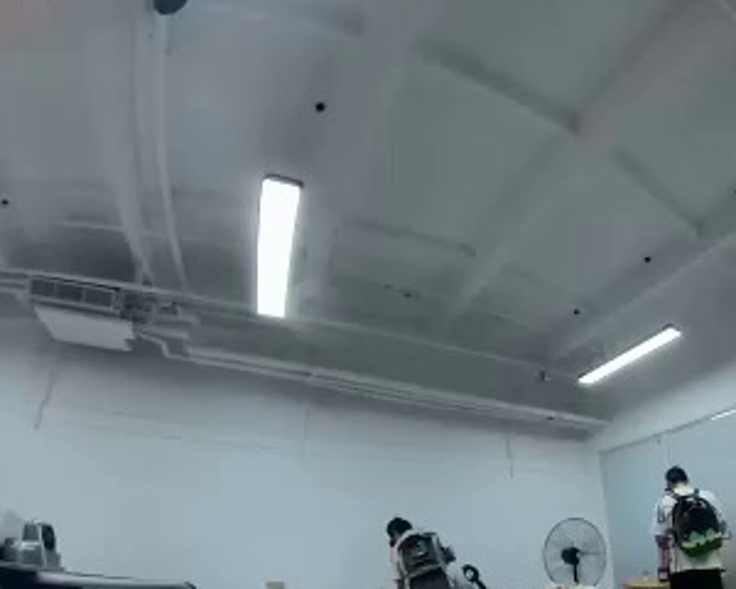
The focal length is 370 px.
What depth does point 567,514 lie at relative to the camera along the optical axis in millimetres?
3630

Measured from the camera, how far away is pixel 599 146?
245.9cm

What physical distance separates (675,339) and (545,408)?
1.91m

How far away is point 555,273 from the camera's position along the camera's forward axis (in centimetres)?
359.6

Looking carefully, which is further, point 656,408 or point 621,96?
point 656,408

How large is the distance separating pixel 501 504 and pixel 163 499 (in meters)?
3.58

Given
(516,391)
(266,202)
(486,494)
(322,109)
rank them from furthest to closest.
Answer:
(516,391) → (486,494) → (322,109) → (266,202)

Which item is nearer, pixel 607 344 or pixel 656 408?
pixel 656 408

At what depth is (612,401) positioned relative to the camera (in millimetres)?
4183

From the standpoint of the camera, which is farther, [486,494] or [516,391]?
[516,391]

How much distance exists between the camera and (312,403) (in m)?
3.99

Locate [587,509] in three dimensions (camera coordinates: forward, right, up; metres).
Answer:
(3.689, 2.806, -2.768)

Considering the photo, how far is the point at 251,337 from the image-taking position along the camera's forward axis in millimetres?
4067

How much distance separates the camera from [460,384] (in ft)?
13.74

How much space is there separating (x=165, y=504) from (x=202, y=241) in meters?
2.35

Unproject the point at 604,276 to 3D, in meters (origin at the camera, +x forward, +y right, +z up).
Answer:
(3.429, 2.406, 0.329)

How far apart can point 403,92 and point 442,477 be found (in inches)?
143.06

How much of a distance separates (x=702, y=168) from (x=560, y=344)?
2611 millimetres

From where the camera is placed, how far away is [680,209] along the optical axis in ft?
8.57

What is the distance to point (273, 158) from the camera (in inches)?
116.63

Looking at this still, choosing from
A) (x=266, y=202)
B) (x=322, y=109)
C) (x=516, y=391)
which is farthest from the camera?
(x=516, y=391)

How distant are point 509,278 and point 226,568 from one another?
155.22 inches

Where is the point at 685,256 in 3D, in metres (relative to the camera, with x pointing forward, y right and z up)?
(2.696, 2.827, 0.573)
